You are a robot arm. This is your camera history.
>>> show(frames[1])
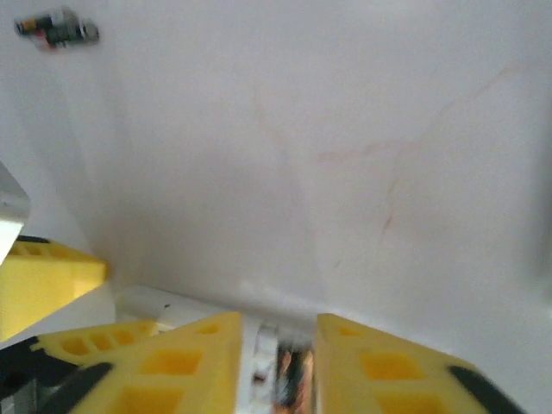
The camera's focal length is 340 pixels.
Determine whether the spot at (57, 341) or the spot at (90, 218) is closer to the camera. The spot at (57, 341).
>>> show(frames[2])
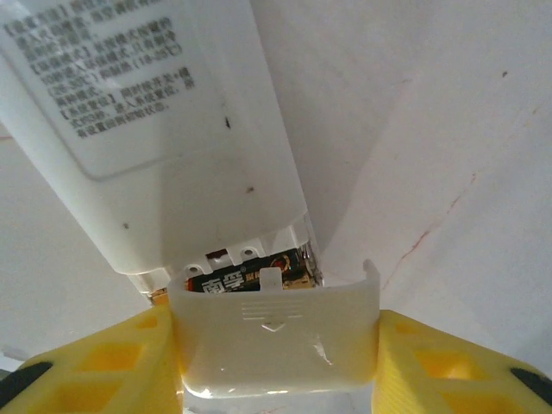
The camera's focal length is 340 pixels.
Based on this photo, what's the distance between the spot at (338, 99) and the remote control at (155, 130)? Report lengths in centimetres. Approximately 4.7cm.
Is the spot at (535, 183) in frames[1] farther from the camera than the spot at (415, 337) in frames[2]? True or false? True.
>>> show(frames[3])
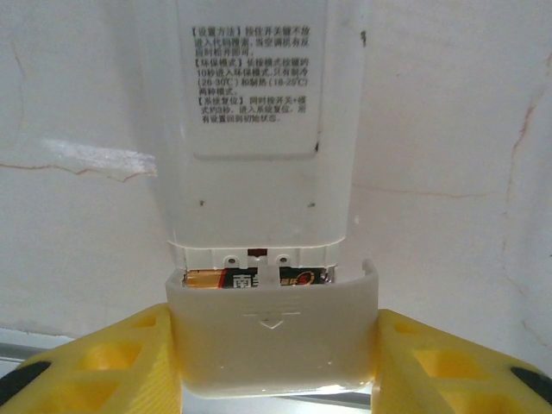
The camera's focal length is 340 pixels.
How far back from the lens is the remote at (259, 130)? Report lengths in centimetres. Approximately 8.0cm.
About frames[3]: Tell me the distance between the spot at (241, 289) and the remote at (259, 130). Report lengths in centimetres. Approximately 3.8cm.
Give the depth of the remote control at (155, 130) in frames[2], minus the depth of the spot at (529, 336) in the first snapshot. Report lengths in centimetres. -7.3cm.
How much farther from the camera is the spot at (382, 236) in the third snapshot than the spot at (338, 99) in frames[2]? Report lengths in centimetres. 3.0cm.
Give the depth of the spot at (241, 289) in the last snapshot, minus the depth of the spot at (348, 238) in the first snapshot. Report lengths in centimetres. -7.9cm.
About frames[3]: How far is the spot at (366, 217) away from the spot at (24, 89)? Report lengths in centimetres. Approximately 10.7cm.
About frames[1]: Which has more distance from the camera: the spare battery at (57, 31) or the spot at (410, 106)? The spare battery at (57, 31).
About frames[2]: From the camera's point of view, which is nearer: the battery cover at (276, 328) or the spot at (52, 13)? The spot at (52, 13).
